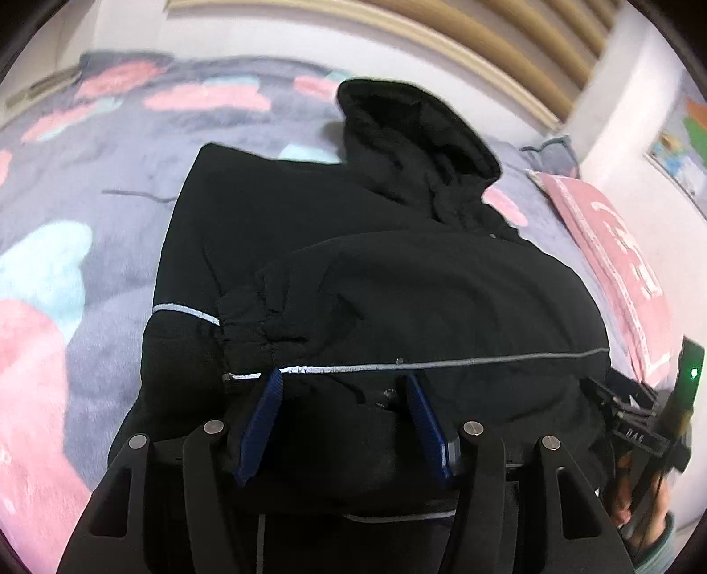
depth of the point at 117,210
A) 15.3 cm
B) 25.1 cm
A) 15.3 cm
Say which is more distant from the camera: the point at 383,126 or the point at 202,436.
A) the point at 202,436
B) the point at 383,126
B) the point at 383,126
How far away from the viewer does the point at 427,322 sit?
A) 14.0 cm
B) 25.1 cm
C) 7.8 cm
A) 14.0 cm
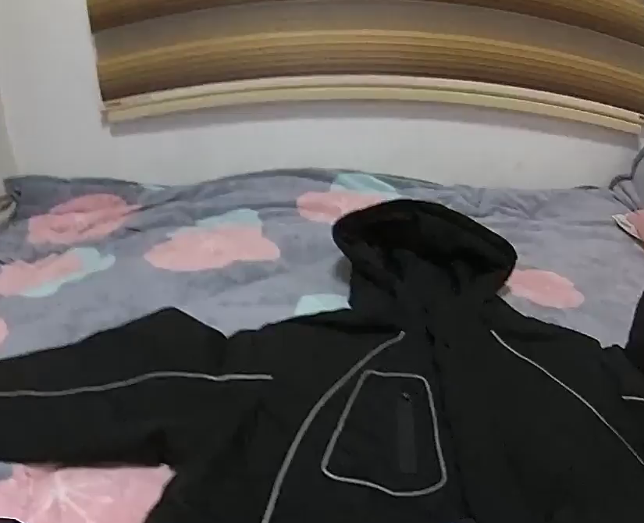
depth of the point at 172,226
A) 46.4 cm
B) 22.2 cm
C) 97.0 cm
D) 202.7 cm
C) 97.0 cm
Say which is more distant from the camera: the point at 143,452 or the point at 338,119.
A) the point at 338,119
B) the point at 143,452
A) the point at 338,119
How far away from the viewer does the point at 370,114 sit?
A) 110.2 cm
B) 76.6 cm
A) 110.2 cm
